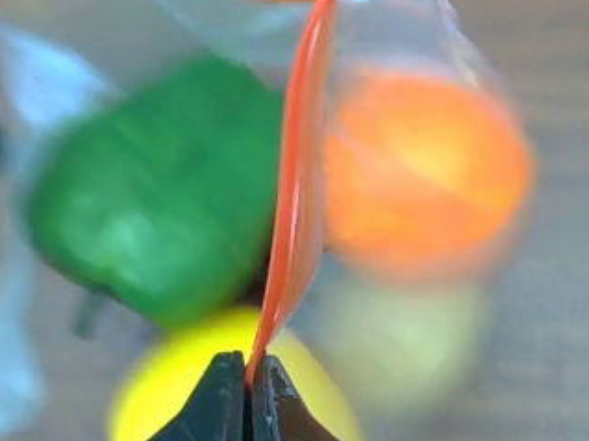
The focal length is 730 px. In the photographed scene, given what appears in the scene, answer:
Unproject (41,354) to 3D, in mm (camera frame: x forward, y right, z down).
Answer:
(419, -150, 79)

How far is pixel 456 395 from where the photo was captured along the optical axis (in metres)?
0.378

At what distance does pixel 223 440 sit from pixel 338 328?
0.302 m

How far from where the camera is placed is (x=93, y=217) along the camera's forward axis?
20.2 cm

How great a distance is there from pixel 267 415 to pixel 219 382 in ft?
0.061

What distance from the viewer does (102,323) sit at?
0.415 m

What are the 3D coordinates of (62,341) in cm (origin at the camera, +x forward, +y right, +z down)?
(41.8, -13.7, 7.1)

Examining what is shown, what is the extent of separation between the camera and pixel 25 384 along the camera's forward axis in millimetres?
418

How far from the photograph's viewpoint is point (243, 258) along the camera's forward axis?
217mm

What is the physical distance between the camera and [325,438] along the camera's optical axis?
0.096 metres

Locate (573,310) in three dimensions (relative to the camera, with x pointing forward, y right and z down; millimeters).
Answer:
(375, 141, 46)

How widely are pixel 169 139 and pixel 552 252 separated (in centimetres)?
24.2

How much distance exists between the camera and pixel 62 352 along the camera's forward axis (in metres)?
0.417

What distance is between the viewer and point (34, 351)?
0.420 metres

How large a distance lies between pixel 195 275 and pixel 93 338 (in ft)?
0.754

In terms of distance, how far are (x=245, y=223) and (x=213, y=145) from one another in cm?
2.5

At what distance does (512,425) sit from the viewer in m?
0.371
